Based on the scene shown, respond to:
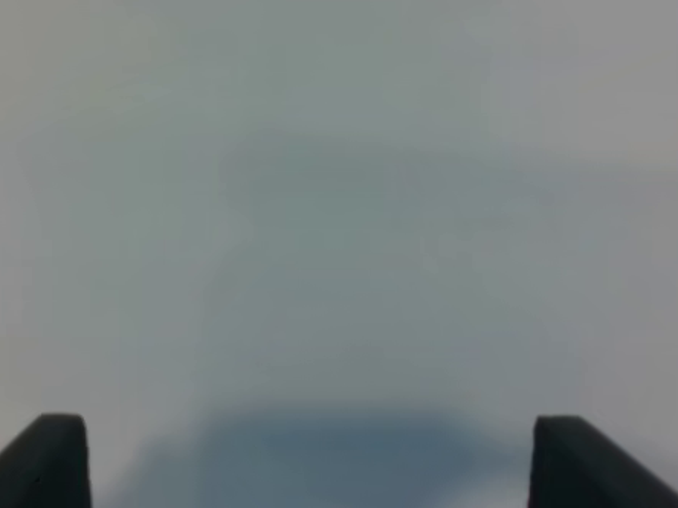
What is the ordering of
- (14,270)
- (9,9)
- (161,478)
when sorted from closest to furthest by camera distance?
1. (161,478)
2. (14,270)
3. (9,9)

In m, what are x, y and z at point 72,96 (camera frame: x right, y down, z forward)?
(-0.114, -0.067, 0.390)

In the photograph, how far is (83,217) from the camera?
14.00 inches

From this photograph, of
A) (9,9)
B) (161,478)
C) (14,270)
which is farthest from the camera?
(9,9)

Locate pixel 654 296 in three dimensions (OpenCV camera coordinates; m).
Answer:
(0.117, 0.016, 0.359)

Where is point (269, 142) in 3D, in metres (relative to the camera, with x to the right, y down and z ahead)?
(-0.029, -0.047, 0.385)

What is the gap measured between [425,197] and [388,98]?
55mm

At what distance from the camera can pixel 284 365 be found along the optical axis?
329 millimetres

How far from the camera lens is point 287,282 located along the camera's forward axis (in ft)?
1.140

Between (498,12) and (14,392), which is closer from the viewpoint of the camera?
(14,392)

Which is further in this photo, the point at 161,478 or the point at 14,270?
the point at 14,270

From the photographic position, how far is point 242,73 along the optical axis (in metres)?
0.406

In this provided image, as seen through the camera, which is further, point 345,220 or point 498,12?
point 498,12

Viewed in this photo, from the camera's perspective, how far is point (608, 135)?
402 mm

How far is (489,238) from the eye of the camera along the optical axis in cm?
36.7

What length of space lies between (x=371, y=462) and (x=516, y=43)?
215 millimetres

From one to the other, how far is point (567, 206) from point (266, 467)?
0.530 ft

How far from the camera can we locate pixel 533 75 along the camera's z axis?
41.8cm

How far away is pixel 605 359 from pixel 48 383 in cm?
19.6

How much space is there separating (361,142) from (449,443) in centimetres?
13.3

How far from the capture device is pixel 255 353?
1.083 feet

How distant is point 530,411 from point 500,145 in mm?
119

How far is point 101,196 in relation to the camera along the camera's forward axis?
1.187 feet
